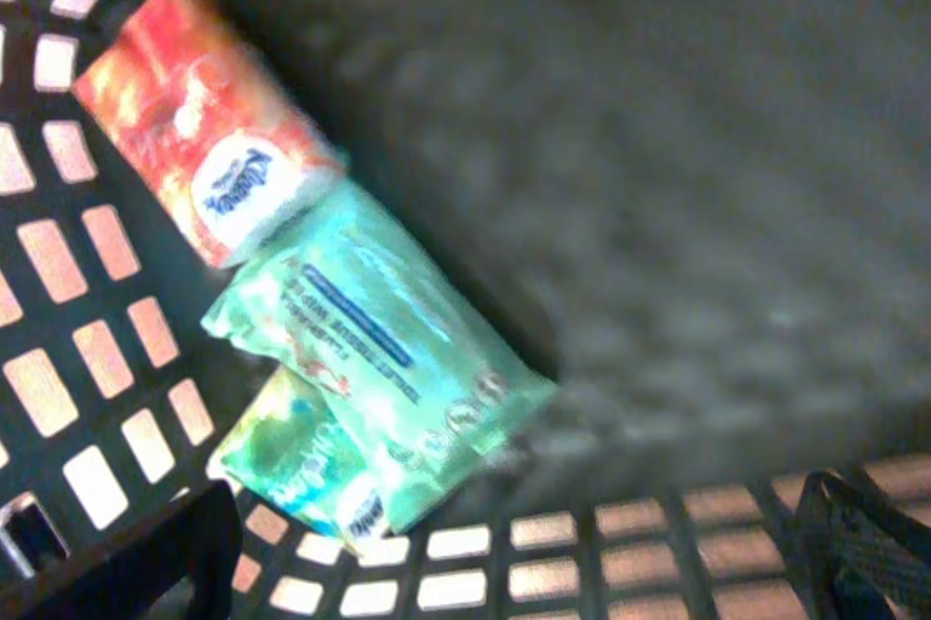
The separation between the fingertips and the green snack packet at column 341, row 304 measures 12.7 cm.
